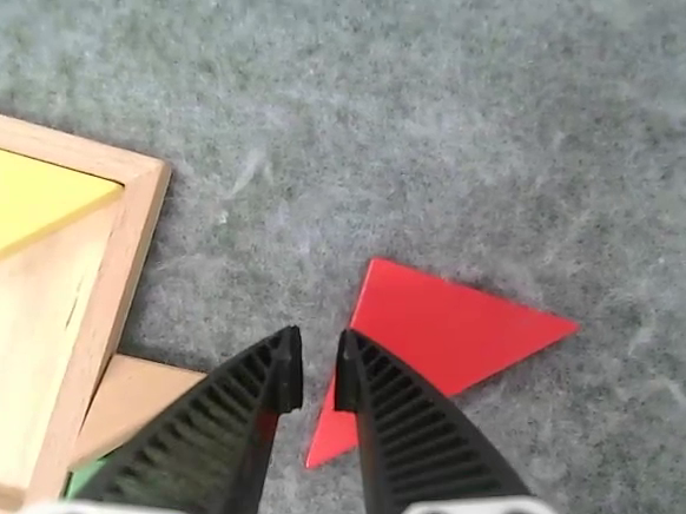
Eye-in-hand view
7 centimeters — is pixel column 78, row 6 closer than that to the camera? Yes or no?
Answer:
no
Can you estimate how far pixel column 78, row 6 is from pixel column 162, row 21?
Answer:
Straight line: 3.0 centimeters.
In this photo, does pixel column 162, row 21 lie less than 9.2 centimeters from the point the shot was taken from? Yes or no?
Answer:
no
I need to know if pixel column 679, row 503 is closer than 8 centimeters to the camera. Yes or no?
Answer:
no
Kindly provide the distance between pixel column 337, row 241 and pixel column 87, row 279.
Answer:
~8.0 centimeters
